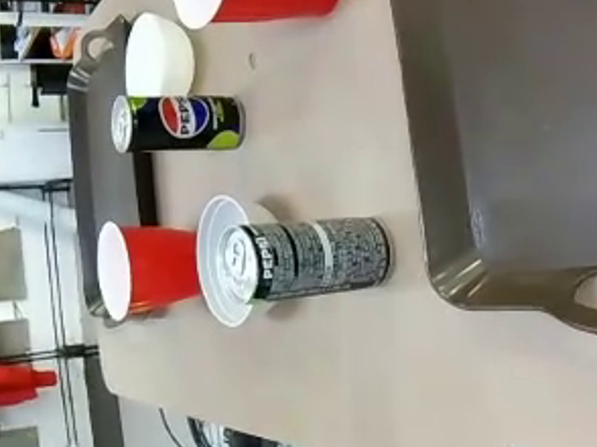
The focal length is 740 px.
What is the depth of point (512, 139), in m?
0.406
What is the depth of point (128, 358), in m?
1.033
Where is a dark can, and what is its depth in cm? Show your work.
Pixel: (143, 122)
Edge pixels: (112, 123), (242, 123)
Size in pixels = 242 - 112 = 130 px
True size ≈ 12.1 cm
Distance = focal length · true size / size in pixels = 740 · 12.1 / 130 = 68.9 cm
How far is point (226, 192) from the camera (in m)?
0.722
